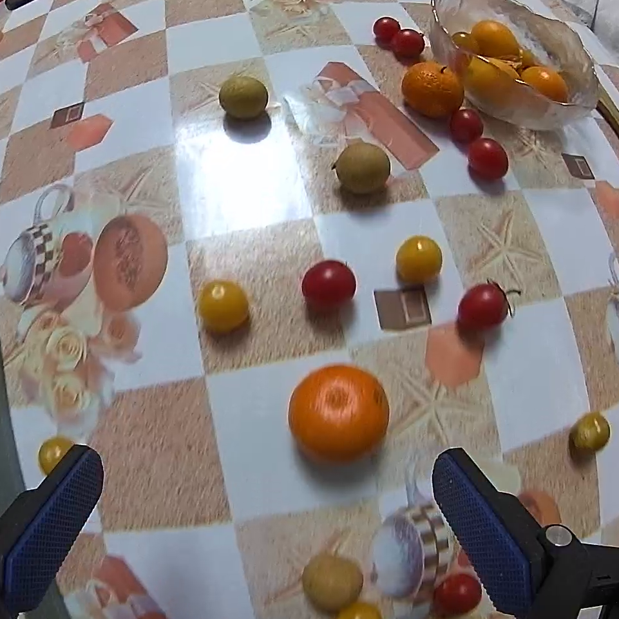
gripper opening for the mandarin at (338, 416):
3.8 cm
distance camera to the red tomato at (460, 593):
13.0 cm
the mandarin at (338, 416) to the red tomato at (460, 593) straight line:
10.1 cm
